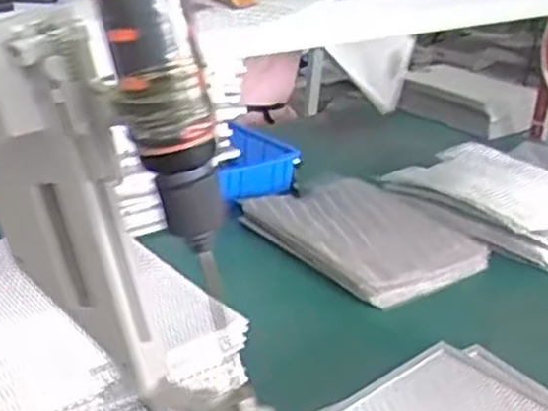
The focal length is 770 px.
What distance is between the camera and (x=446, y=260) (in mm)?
1179

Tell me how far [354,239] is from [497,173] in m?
0.356

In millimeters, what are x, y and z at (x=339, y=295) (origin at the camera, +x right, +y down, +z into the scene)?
(94, 128, 1121)

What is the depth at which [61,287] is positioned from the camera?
14.37 inches

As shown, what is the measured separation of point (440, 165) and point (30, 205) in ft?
4.079

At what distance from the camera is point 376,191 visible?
141.8cm

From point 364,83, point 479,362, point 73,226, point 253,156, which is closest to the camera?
point 73,226

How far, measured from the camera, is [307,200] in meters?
1.371

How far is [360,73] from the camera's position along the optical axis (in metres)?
1.841

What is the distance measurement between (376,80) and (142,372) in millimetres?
1573

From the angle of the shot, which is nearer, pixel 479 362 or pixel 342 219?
pixel 479 362

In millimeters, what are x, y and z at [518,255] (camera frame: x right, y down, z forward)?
(398, 81, 1274)

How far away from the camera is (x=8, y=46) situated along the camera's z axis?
298 mm

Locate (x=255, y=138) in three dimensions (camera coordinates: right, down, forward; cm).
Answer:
(-3.6, -13.1, 149.9)

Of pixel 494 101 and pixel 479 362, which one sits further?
pixel 494 101

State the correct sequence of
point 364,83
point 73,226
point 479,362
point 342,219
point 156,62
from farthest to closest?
point 364,83 > point 342,219 > point 479,362 > point 73,226 > point 156,62

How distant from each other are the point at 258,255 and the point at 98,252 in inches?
30.93

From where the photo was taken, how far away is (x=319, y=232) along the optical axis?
1.218m

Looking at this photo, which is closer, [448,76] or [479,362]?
[479,362]

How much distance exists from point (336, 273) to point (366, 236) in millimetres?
136

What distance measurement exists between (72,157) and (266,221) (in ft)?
3.096

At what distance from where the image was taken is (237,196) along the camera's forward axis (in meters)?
1.384

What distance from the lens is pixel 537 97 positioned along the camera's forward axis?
1.870 meters
